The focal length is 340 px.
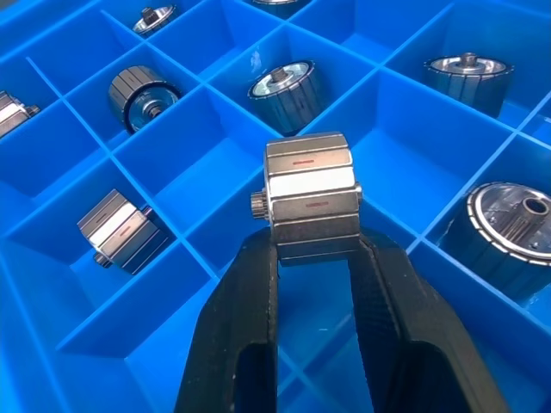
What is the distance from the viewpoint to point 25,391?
0.084m

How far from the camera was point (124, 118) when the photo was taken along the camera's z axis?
0.529 ft

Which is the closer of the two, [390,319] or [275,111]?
[390,319]

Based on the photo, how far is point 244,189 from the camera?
119mm

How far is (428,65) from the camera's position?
0.465 feet

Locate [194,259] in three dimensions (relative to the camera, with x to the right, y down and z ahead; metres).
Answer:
(-0.029, 0.017, 0.120)

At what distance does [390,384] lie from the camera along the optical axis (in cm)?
6.5

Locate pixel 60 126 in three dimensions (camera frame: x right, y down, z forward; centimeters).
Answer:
(-10.7, -4.2, 16.6)

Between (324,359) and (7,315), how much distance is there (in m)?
0.094

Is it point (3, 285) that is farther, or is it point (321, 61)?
point (321, 61)

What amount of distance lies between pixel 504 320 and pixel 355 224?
5.1 centimetres

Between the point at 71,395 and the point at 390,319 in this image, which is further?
the point at 71,395

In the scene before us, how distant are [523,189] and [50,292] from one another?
16.8 cm

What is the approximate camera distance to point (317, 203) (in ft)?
0.271

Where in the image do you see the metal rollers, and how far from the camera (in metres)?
(311, 200), 0.083 metres

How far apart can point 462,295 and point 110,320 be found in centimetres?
11.0

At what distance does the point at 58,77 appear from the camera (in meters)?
0.192

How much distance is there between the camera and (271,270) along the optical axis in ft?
0.251
